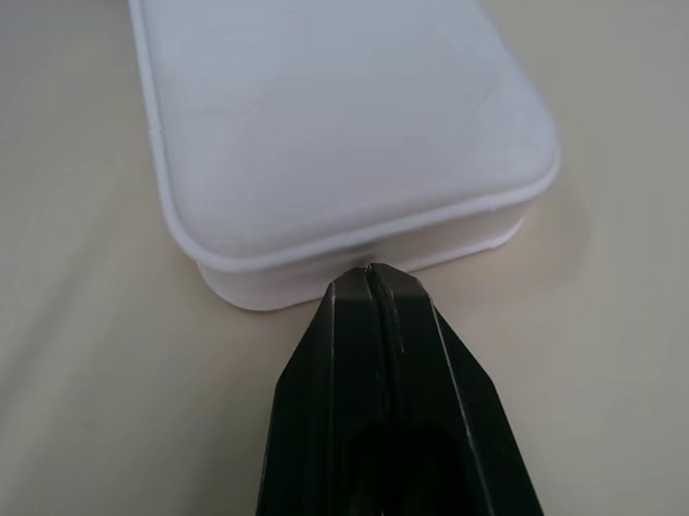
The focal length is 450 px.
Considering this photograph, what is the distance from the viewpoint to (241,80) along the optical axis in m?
0.10

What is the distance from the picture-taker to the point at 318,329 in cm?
7.1

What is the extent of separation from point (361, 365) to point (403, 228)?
32 mm

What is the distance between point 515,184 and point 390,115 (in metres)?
0.03

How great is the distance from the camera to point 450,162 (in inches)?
3.45

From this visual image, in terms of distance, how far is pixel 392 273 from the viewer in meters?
0.07

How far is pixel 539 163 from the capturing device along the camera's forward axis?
0.09 metres

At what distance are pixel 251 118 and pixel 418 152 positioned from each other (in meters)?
0.04

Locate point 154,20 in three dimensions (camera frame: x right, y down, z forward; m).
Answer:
(-0.046, -0.057, 0.105)

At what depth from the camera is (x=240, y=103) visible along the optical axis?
0.09 m

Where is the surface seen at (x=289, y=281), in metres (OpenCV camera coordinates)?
(-0.011, 0.005, 0.089)

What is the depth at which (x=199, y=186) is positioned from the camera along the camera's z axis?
0.09 metres

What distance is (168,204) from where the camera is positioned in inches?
3.37

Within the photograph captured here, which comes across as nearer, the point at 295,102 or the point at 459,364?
the point at 459,364

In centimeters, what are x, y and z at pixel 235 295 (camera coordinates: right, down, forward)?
(-2.3, 0.8, 9.4)

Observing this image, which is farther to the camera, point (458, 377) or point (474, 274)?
point (474, 274)

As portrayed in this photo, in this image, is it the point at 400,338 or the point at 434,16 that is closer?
the point at 400,338

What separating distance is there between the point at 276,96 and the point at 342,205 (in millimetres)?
30

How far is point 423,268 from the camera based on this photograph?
10.8cm

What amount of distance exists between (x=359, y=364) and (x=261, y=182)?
0.135ft

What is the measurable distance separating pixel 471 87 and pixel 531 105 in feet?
0.04
